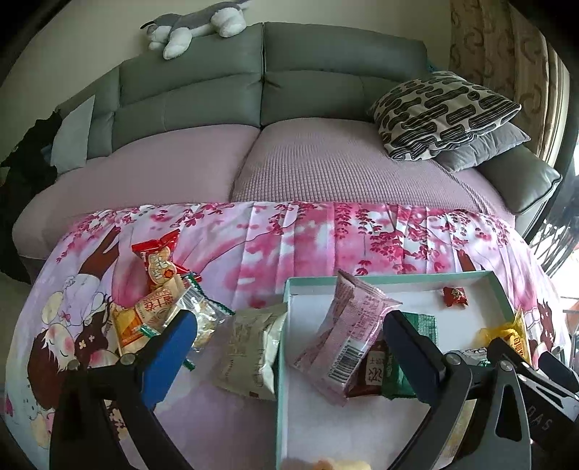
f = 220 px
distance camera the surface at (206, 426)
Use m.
Approximately 0.138 meters

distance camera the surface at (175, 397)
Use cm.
Approximately 15.3 centimeters

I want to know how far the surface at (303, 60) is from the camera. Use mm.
Approximately 647 millimeters

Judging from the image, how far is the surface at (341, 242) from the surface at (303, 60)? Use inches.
Approximately 32.6 inches

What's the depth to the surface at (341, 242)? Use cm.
Approximately 27.9 centimeters

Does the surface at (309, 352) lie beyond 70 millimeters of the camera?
Yes

